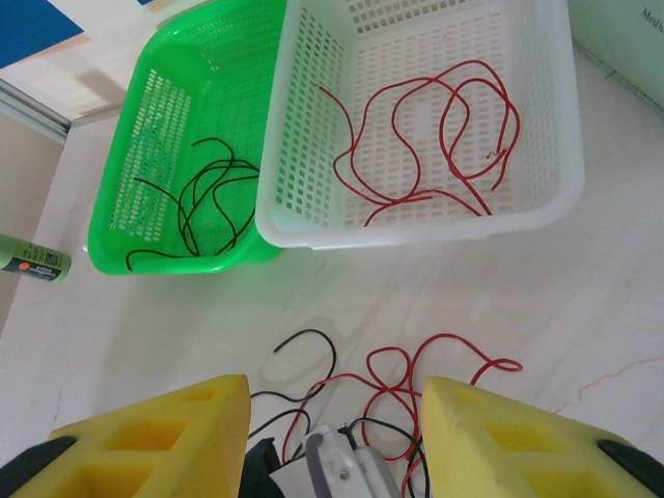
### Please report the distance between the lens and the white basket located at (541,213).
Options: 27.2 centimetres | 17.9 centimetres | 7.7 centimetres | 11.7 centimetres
27.2 centimetres

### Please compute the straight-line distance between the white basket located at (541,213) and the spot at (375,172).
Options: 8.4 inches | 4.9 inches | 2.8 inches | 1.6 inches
8.4 inches

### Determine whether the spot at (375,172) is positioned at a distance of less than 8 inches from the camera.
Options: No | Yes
No

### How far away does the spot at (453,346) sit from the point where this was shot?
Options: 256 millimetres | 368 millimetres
368 millimetres

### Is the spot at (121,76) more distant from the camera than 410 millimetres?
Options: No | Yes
Yes

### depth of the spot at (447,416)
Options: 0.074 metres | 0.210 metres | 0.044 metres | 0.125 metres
0.074 metres

